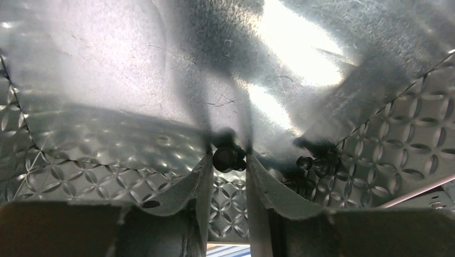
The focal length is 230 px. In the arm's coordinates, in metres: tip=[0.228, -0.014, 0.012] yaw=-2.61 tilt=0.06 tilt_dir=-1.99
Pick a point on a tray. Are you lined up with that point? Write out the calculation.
Tray: at (107, 80)
Where the gripper would land: (229, 157)
Error right in the picture ≈ -0.054 m
Error up in the picture ≈ 0.062 m
Picture right, in the arm's axes = (cos(yaw), sin(yaw)) = (cos(-2.61), sin(-2.61)) = (-0.862, -0.507)
Picture up, in the arm's axes = (-sin(yaw), cos(yaw)) = (0.507, -0.862)
Move = error right * picture right + error up * picture up = -0.054 * (-0.862, -0.507) + 0.062 * (0.507, -0.862) = (0.078, -0.026) m
Target = tip + move = (0.228, -0.014) + (0.078, -0.026) = (0.306, -0.040) m
Length of the move = sqrt(0.078^2 + (-0.026)^2) = 0.082 m
Lined up (within 0.02 m)? 0.082 >= 0.02, so no
